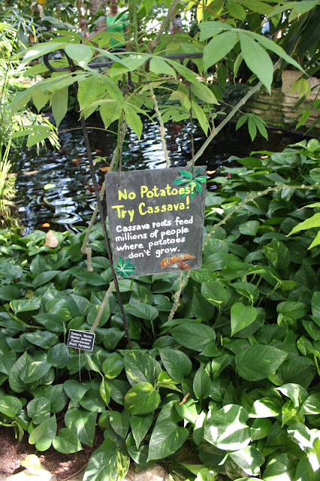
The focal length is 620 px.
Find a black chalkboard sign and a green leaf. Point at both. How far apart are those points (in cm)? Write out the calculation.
Black chalkboard sign: pixel (156, 219), depth ≈ 216.4 cm
Green leaf: pixel (257, 59), depth ≈ 152.8 cm
Gap across the image ≈ 44.9 cm
Depth gap = 216.4 - 152.8 = 63.6 cm
Straight-line distance = sqrt(gap across the image^2 + depth gap^2) = sqrt(44.9^2 + 63.6^2) = 77.9 cm
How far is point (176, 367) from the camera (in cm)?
226.9
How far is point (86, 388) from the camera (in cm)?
229.3
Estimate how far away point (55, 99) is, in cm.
195.9
